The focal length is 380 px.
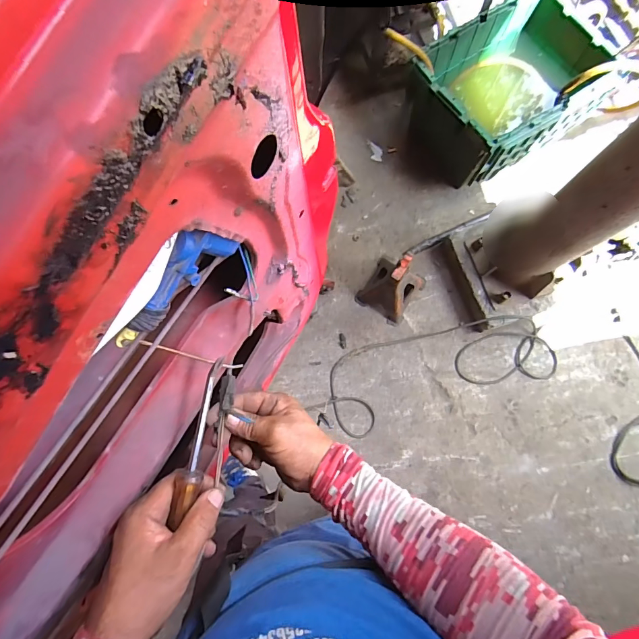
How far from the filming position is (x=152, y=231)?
0.20 metres

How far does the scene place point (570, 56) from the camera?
1.34 meters

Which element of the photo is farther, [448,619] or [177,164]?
[448,619]

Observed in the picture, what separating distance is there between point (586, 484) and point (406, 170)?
1.32 m

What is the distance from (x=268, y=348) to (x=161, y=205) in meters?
0.37

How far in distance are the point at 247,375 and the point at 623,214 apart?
843 mm

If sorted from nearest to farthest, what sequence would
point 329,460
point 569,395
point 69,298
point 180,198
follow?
point 69,298 < point 180,198 < point 329,460 < point 569,395

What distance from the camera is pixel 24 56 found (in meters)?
0.11

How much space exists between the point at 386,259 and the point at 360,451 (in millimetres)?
681

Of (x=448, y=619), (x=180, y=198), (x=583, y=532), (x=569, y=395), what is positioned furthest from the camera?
(x=569, y=395)

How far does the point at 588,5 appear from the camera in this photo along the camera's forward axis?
1.59 meters

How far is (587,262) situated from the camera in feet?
4.62

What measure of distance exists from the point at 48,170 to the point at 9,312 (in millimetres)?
49

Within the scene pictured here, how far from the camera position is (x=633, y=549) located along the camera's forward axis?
3.883 ft

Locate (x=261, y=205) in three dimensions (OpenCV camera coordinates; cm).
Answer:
(-4.1, -8.1, 26.7)

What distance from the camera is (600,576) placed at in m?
1.16

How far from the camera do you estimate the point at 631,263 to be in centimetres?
131.7

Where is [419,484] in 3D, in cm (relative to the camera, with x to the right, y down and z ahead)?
(32.6, 53.6, 124.9)

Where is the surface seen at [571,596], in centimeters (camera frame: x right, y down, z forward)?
(75.8, 83.3, 115.7)

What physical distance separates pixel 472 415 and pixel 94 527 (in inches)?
47.73

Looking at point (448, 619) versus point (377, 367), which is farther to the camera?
point (377, 367)

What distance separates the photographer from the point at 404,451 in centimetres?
125.9

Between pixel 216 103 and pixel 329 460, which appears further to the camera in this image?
pixel 329 460
